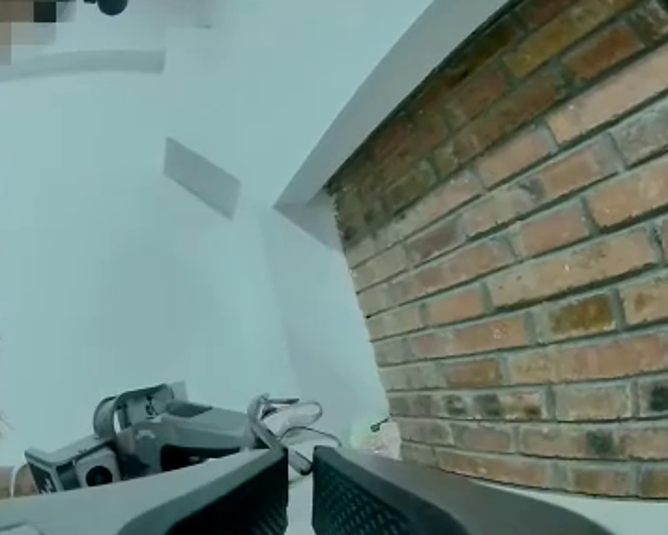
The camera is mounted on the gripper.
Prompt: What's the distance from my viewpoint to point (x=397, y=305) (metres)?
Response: 0.577 metres

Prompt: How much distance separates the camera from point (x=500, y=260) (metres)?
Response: 0.404 metres

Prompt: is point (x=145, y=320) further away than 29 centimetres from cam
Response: yes

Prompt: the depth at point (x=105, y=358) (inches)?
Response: 17.6 inches

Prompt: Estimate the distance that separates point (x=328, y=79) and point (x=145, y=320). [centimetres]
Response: 57.7 centimetres

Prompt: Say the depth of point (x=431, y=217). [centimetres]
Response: 50.3 centimetres

